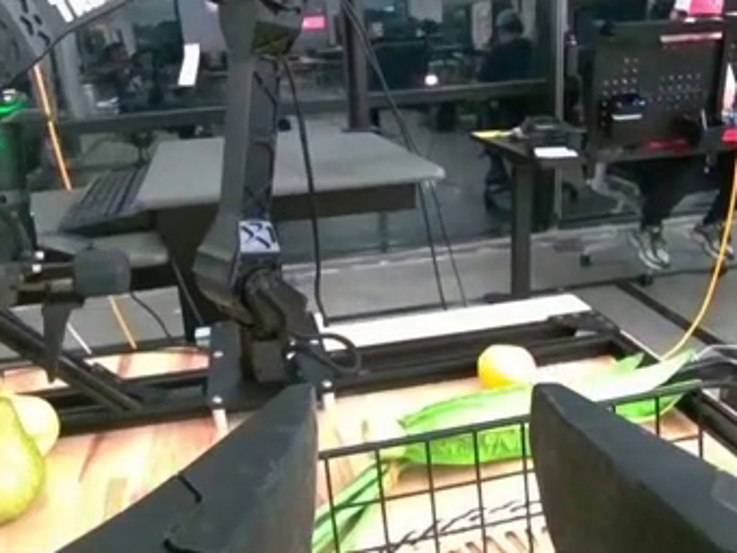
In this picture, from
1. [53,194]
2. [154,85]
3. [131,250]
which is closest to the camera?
[131,250]

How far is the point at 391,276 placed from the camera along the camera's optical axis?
11.056 ft

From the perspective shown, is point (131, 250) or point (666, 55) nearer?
point (131, 250)

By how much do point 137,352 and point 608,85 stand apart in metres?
1.806

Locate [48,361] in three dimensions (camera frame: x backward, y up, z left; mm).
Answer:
(-627, -76, 287)

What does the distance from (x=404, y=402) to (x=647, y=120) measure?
186.9cm

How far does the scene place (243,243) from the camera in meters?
0.647

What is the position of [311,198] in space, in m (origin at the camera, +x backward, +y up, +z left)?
(-1.020, 0.113, 0.083)

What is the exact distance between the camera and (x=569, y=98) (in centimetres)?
355.7

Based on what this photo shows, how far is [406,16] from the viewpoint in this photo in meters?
3.479

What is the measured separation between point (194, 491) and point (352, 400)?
2.019 ft

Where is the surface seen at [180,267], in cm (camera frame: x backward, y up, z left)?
(-100.2, 1.2, 26.7)

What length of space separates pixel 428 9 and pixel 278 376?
315.4cm

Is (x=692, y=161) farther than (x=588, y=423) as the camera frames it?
Yes

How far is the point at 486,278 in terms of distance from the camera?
3.258 meters

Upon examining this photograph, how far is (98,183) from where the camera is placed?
4.494 ft

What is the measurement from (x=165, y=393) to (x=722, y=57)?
218.3cm

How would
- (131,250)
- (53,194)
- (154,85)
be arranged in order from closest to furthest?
(131,250) → (53,194) → (154,85)

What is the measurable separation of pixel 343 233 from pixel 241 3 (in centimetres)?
297.7

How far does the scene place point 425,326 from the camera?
816 millimetres

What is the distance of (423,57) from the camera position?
139.11 inches

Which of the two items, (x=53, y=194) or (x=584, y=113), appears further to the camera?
(x=584, y=113)

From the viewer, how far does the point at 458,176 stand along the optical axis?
3.676m
